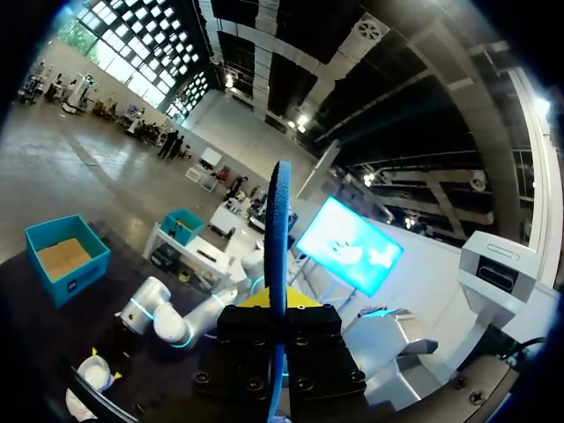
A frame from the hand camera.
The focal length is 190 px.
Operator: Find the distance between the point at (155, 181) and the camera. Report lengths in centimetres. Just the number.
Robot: 438.2
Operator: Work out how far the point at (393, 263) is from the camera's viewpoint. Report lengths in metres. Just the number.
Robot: 1.698
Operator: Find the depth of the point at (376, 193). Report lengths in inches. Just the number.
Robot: 314.6
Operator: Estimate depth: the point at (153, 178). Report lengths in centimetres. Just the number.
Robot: 440.0
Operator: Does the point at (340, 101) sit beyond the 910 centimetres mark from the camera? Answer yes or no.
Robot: No
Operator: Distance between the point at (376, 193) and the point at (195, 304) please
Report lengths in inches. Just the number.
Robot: 348.9
